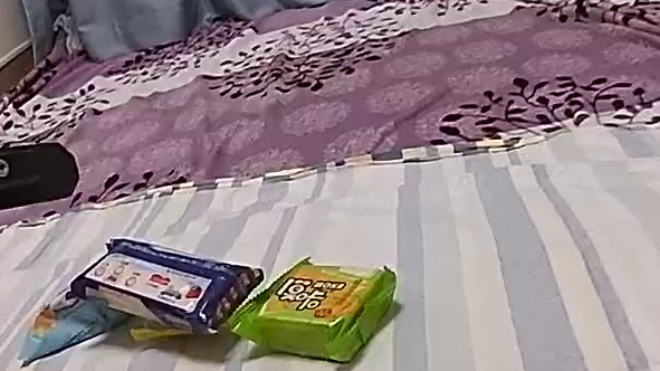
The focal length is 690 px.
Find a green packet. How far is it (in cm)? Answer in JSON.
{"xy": [319, 313], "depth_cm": 35.9}
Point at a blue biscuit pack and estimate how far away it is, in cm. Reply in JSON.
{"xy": [183, 293], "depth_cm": 38.2}
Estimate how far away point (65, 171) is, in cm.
20.1
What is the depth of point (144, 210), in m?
0.759
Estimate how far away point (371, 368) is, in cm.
35.3
